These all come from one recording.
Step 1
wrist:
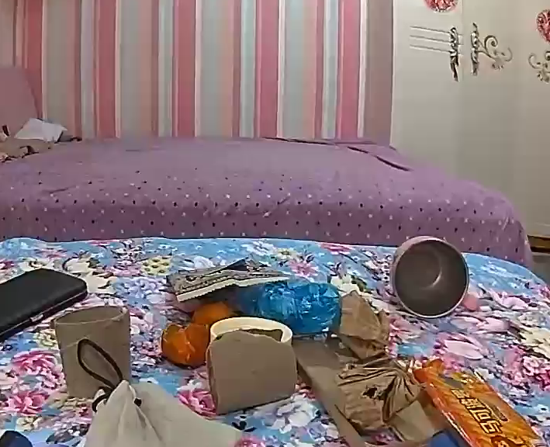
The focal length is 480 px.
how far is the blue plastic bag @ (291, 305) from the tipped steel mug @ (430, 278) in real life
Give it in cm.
18.3 cm
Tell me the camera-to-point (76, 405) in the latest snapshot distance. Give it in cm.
28.2 cm.
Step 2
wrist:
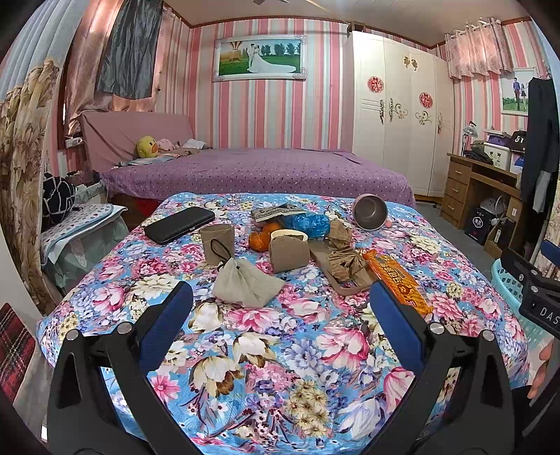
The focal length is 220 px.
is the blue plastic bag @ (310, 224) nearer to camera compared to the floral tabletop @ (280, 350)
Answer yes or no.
No.
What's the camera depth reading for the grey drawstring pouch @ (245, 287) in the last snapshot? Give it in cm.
Close to 24.2 cm.
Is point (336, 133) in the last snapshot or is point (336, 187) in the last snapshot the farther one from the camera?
Probably point (336, 133) in the last snapshot.
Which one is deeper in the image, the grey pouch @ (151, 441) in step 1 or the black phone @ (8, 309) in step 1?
The black phone sits farther back.
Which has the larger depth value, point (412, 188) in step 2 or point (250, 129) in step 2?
That's point (250, 129) in step 2.
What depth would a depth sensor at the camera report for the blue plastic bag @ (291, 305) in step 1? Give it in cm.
That's 37.8 cm.
